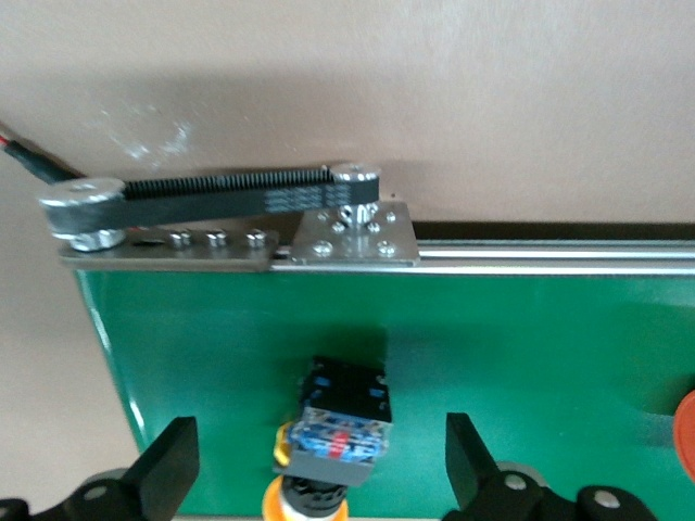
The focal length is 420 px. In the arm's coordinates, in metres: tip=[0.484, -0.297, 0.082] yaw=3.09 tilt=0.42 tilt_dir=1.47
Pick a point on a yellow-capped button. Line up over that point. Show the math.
Yellow-capped button: at (345, 419)
Going straight down, the gripper lands at: (324, 424)
Offset right in the picture ≈ 0.008 m
Offset up in the picture ≈ 0.003 m
Picture right, in the arm's axes = (cos(yaw), sin(yaw)) = (cos(3.09), sin(3.09)) = (-0.999, 0.052)
Picture up, in the arm's axes = (-sin(yaw), cos(yaw)) = (-0.052, -0.999)
Move = offset right · picture right + offset up · picture up = 0.008 · (-0.999, 0.052) + 0.003 · (-0.052, -0.999) = (-0.008, -0.003) m
Target = tip + move = (0.484, -0.297) + (-0.008, -0.003) = (0.476, -0.300) m
Distance to move = √((-0.008)² + (-0.003)²) = 0.009 m
Lined up before moving (within 0.02 m)? 0.009 < 0.02, so yes
